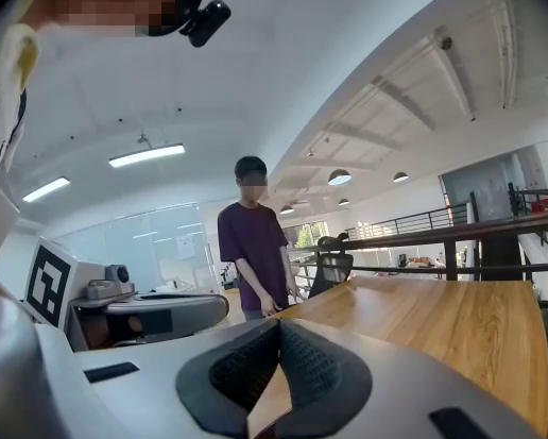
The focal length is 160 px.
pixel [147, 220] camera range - 125.3 inches
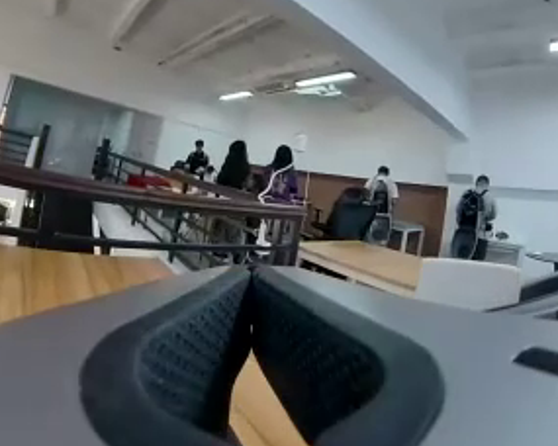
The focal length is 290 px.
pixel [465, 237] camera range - 157.2 inches
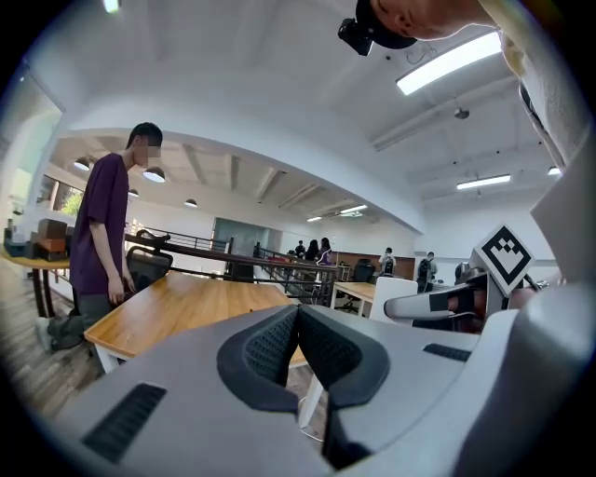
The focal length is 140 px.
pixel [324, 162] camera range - 79.5 inches
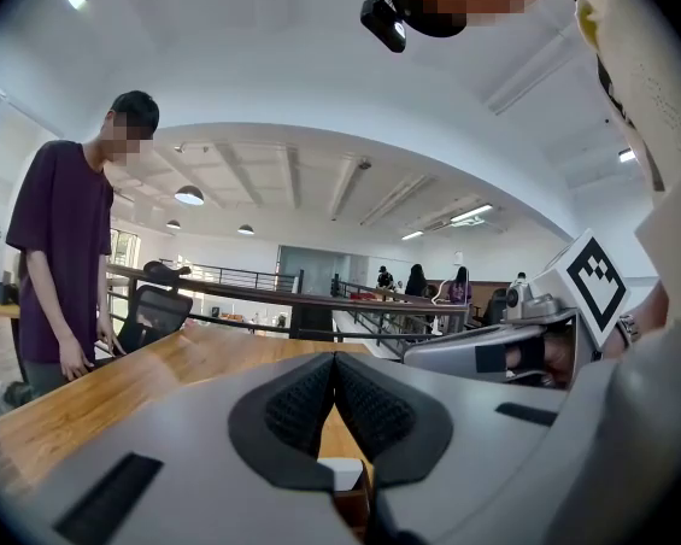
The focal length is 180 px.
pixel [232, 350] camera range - 29.5 inches
